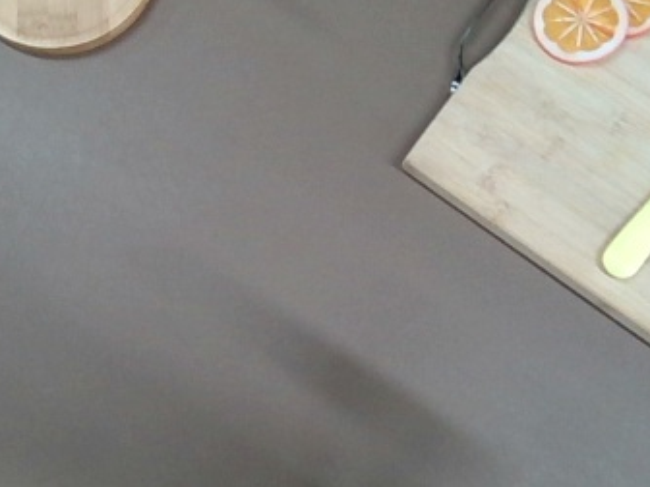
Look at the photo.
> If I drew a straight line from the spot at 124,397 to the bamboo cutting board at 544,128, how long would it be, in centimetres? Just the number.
31.7
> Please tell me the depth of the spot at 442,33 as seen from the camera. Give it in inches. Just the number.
20.8
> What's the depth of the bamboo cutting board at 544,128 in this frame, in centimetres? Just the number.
50.1
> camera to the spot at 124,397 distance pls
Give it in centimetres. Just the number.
45.6
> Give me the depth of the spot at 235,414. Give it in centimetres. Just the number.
46.0
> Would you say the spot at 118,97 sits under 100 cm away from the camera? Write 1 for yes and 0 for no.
1
